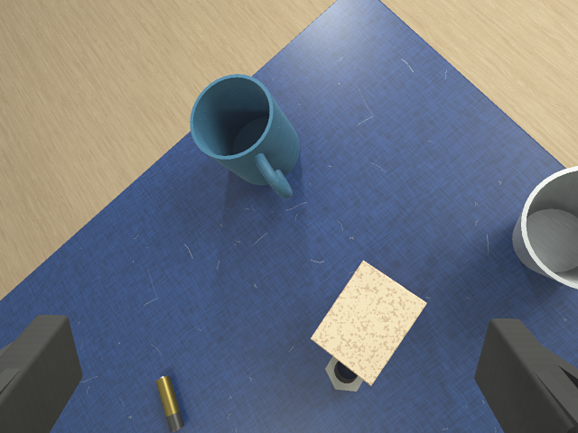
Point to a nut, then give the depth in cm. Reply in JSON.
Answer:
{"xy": [340, 380], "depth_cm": 35.4}

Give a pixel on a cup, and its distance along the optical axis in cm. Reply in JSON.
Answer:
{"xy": [551, 228], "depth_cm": 33.8}

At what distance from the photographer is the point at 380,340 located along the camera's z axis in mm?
281

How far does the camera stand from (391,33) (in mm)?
411

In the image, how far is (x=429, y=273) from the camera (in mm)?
362

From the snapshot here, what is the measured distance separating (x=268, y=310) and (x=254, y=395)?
0.081 meters

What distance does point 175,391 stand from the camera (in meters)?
0.409

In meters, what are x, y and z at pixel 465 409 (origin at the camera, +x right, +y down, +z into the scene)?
(0.147, 0.161, 0.337)

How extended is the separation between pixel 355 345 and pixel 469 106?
0.247 meters

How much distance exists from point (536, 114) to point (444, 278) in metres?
1.081

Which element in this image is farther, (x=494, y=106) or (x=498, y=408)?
(x=494, y=106)

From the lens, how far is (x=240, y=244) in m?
0.416

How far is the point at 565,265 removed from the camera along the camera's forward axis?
0.331m

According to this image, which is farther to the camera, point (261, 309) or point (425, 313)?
point (261, 309)

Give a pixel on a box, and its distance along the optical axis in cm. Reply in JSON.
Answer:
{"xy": [368, 322], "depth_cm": 28.5}

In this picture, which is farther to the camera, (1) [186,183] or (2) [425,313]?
(1) [186,183]

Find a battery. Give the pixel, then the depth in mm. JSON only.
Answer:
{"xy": [170, 403], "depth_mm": 394}

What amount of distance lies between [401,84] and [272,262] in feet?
0.716

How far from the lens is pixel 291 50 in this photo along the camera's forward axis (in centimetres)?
43.9

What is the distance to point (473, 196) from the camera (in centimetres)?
36.3

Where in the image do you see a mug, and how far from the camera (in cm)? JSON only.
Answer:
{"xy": [239, 125], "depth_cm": 42.7}

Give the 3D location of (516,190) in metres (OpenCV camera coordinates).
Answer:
(0.200, -0.023, 0.354)
